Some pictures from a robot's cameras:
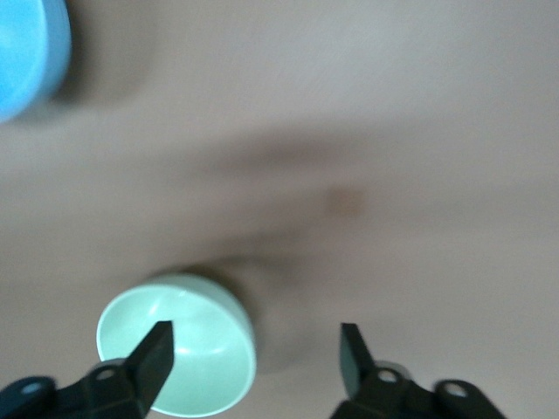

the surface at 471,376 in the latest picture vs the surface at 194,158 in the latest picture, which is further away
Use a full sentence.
As for the surface at 471,376 in the latest picture and the surface at 194,158 in the latest picture, the farther away is the surface at 471,376 in the latest picture.
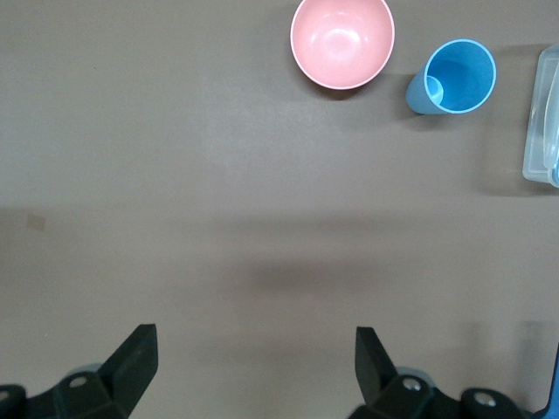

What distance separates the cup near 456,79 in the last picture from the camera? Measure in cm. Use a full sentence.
The range from the camera to the cup near 456,79 in the last picture is 45.1 cm.
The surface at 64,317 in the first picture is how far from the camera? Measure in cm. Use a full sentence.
The camera is separated from the surface at 64,317 in the first picture by 34.3 cm.
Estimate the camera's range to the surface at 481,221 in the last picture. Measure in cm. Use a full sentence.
In camera coordinates, the surface at 481,221 in the last picture has a depth of 52.1 cm.
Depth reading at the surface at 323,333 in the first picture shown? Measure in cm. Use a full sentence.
In camera coordinates, the surface at 323,333 in the first picture shown has a depth of 31.6 cm.
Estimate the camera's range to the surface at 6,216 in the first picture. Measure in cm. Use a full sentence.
In camera coordinates, the surface at 6,216 in the first picture has a depth of 31.0 cm.
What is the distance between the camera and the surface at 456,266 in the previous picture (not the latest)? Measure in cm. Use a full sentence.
Relative to the camera, the surface at 456,266 in the previous picture (not the latest) sits at a depth of 28.0 cm.
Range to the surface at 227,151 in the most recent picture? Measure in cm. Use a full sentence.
Along the camera's viewing axis, the surface at 227,151 in the most recent picture is 51.5 cm out.
